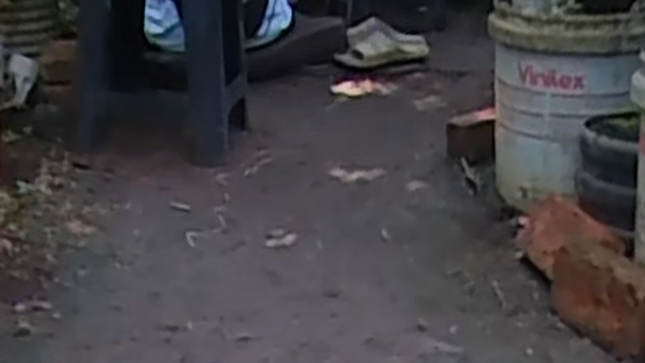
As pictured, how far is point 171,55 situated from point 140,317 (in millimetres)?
1195

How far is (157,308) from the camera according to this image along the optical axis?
51.79 inches

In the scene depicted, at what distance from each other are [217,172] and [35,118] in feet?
1.220

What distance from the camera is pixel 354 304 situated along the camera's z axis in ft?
4.625

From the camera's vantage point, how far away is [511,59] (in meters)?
1.839

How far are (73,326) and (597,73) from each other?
1.041 m

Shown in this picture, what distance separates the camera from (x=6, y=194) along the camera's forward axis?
161.4 centimetres

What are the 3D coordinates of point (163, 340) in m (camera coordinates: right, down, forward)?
(-0.208, 0.208, 1.244)

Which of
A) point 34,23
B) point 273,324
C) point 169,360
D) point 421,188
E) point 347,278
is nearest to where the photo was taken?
point 169,360

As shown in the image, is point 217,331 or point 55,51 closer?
point 217,331

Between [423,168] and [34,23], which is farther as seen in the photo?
[423,168]

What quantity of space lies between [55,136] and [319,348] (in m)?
0.829

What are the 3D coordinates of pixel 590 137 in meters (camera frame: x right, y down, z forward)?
(0.442, -0.072, 1.616)

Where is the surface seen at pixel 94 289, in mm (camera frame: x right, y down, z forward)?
(-318, 151, 1330)

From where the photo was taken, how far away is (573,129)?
1.781 metres

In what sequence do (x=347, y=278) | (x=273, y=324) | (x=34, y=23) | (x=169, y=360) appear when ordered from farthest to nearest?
(x=34, y=23), (x=347, y=278), (x=273, y=324), (x=169, y=360)

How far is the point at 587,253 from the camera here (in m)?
1.325

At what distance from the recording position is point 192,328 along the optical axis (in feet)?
4.182

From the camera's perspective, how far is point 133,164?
6.284 ft

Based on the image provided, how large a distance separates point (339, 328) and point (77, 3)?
0.825 metres

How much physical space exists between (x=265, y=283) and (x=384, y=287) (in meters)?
0.187

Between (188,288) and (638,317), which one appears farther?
(188,288)

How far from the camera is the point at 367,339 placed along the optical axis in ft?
4.246
